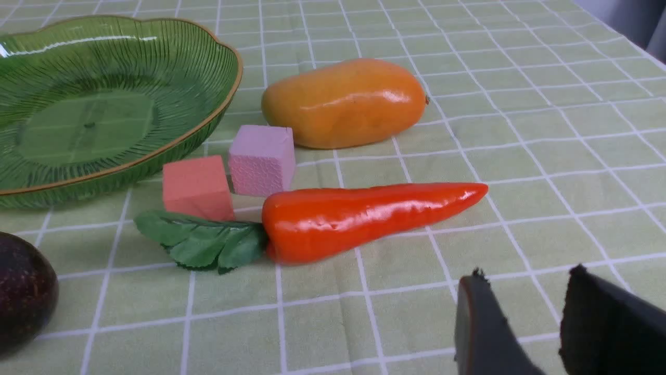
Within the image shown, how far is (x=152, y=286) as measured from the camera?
10.70 inches

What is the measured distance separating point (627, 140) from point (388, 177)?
0.642ft

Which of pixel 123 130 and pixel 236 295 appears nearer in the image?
pixel 236 295

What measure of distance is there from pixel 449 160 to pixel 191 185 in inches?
7.36

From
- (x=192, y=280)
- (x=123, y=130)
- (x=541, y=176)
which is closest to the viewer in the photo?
(x=192, y=280)

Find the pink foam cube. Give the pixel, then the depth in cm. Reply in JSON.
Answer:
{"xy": [195, 188], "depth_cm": 28.2}

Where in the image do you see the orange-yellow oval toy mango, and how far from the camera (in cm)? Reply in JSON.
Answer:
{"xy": [343, 102], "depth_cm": 33.7}

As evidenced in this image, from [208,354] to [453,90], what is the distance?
1.019ft

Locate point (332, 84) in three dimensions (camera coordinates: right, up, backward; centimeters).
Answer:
(-0.7, 8.1, -34.2)

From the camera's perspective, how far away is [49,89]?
16.48 inches

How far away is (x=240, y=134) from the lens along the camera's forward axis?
31.7cm

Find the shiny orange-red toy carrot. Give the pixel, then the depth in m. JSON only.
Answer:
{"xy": [364, 219], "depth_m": 0.276}

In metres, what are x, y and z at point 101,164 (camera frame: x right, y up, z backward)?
(-0.177, 0.023, -0.349)

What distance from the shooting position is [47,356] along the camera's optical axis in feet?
0.789

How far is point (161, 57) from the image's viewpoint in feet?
1.450

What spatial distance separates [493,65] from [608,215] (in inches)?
8.24

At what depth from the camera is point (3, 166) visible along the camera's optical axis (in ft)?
1.139

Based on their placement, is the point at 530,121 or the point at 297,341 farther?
the point at 530,121

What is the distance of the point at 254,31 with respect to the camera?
527mm

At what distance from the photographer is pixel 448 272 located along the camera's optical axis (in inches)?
10.95
